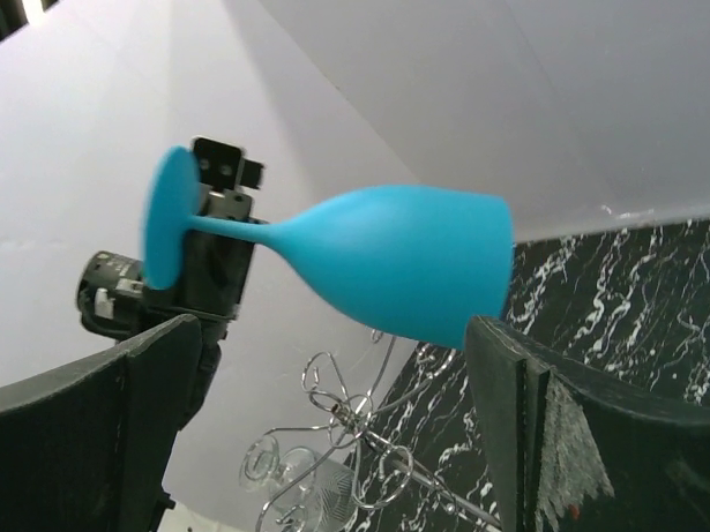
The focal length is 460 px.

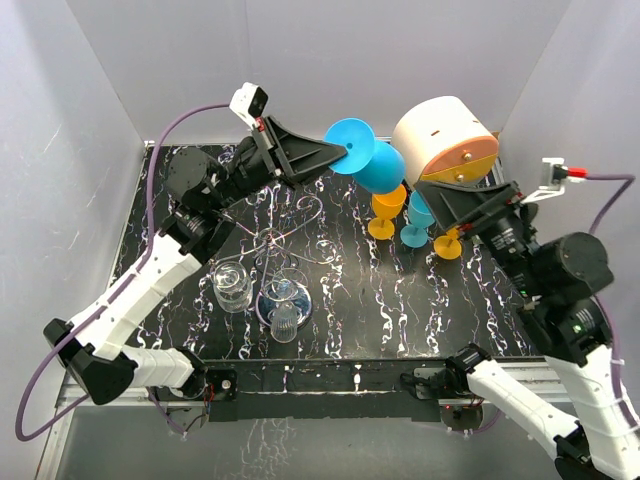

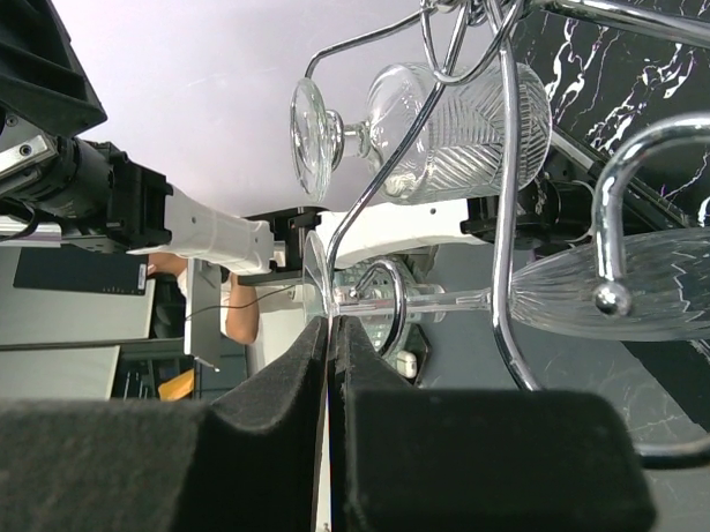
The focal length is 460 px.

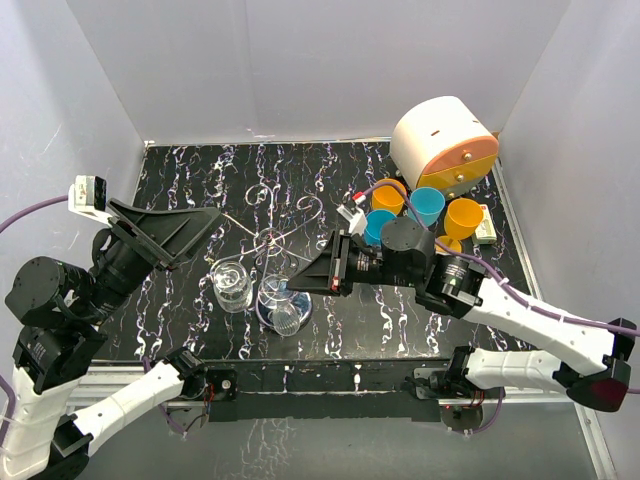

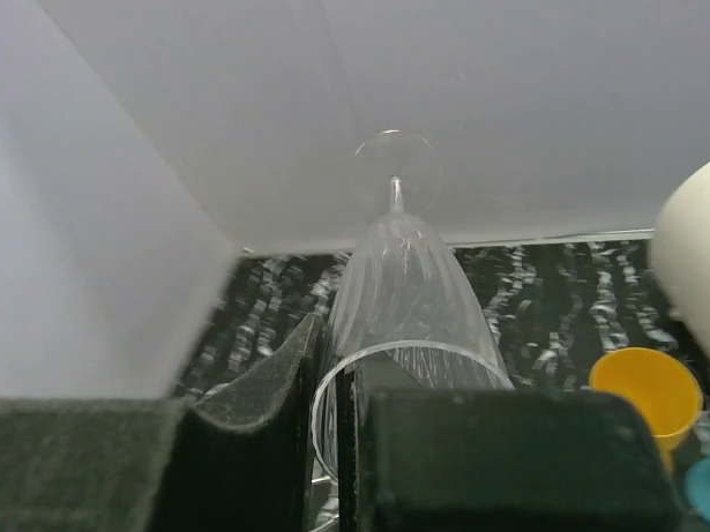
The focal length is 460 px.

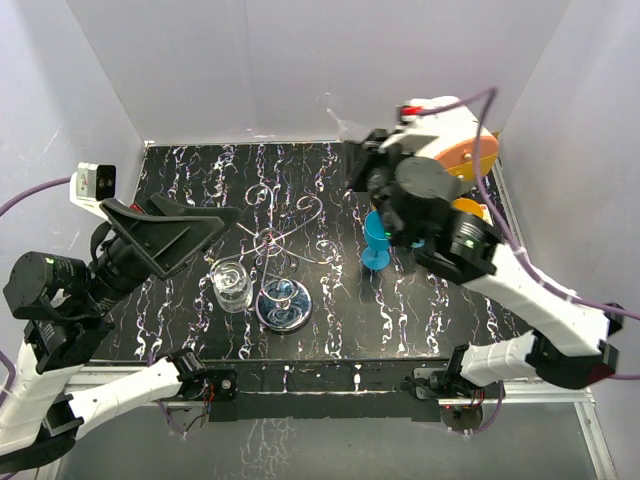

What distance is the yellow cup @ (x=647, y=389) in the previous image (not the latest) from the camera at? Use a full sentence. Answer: By my estimate, the yellow cup @ (x=647, y=389) in the previous image (not the latest) is 422 millimeters from the camera.
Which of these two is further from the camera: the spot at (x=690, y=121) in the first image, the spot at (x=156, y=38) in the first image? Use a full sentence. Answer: Comparing the spot at (x=690, y=121) in the first image with the spot at (x=156, y=38) in the first image, the object at greater depth is the spot at (x=156, y=38) in the first image.
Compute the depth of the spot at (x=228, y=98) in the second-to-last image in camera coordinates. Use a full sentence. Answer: The camera depth at the spot at (x=228, y=98) in the second-to-last image is 745 millimeters.
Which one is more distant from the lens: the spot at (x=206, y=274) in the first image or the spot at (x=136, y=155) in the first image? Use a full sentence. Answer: Of the spot at (x=206, y=274) in the first image and the spot at (x=136, y=155) in the first image, the one farther from the camera is the spot at (x=136, y=155) in the first image.
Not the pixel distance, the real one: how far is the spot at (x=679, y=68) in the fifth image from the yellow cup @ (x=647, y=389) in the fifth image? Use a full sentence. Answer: As the crow flies, the spot at (x=679, y=68) in the fifth image to the yellow cup @ (x=647, y=389) in the fifth image is 384 millimeters.
